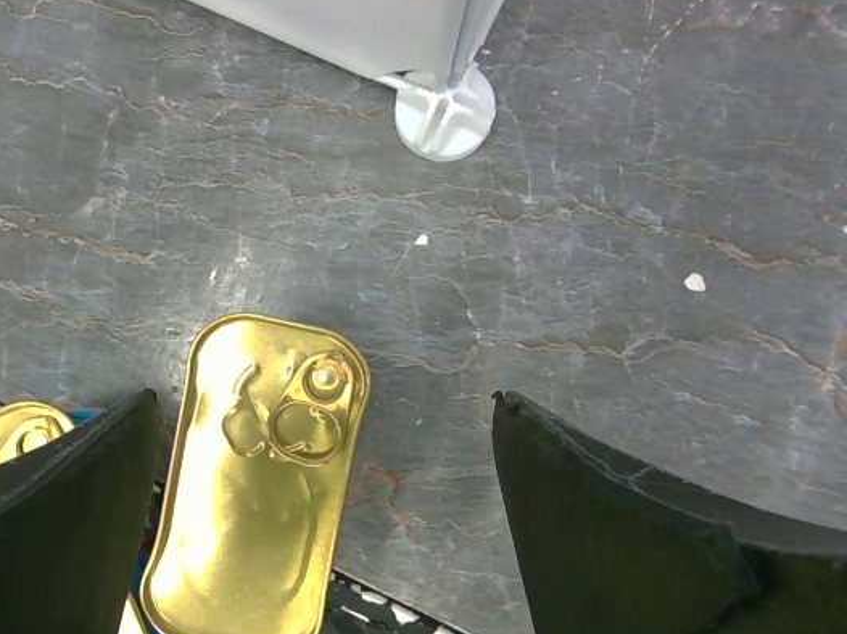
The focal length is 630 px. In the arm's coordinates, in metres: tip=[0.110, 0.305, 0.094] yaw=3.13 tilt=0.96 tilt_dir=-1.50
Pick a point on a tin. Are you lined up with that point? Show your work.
Tin: pixel (276, 390)
Going straight down, the gripper lands at: (338, 408)
Gap right in the image ≈ -0.018 m
Gap up in the image ≈ 0.005 m
Image right, in the arm's axes = (cos(yaw), sin(yaw)) = (cos(3.13), sin(3.13)) = (-1.000, 0.012)
Image up, in the arm's axes = (-sin(yaw), cos(yaw)) = (-0.012, -1.000)
Move = gap right · image right + gap up · image up = -0.018 · (-1.000, 0.012) + 0.005 · (-0.012, -1.000) = (0.018, -0.005) m
Goal = tip + move = (0.110, 0.305) + (0.018, -0.005) = (0.128, 0.300) m
Distance to move = √(0.018² + (-0.005)²) = 0.019 m
Lined up (within 0.02 m)? 0.019 < 0.02, so yes
